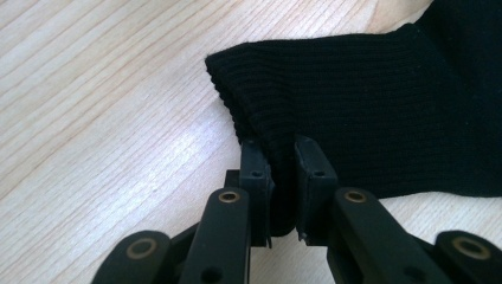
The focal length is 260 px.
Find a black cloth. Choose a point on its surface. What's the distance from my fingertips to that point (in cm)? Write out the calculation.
Where the fingertips would meet: at (273, 159), depth: about 11.4 cm
Black cloth: at (391, 95), depth: about 10.4 cm
Ahead = object depth - fingertip depth = 10.4 - 11.4 = -1.0 cm
Right of the fingertips: about 4.7 cm
Down from the fingertips: about -2.7 cm
Straight-line distance = sqrt(ahead^2 + right^2 + down^2) = sqrt((-1.0)^2 + 4.7^2 + (-2.7)^2) = 5.5 cm
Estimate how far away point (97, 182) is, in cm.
11.5
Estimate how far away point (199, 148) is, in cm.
11.9
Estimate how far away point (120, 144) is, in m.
0.12
